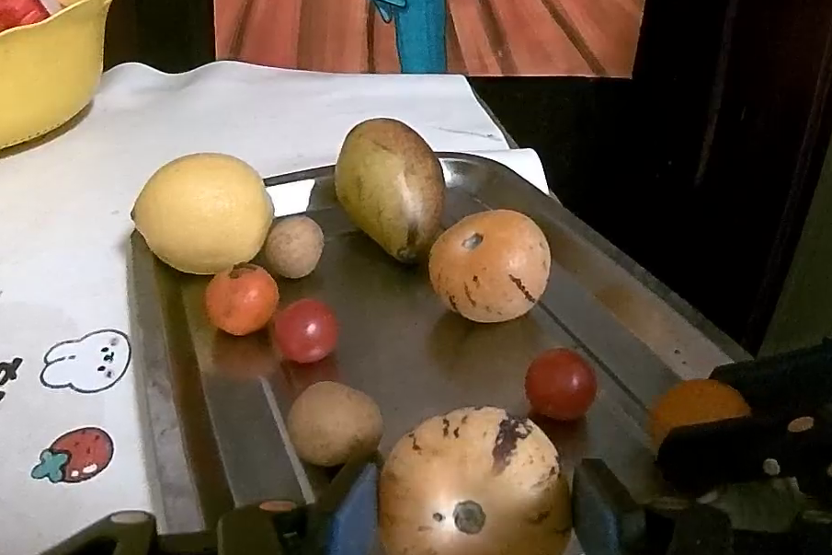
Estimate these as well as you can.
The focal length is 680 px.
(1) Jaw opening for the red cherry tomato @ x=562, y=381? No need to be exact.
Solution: 1 inch
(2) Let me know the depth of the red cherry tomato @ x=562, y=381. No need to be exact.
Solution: 9 inches
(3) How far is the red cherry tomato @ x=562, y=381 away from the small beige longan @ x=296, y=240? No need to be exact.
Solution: 5 inches
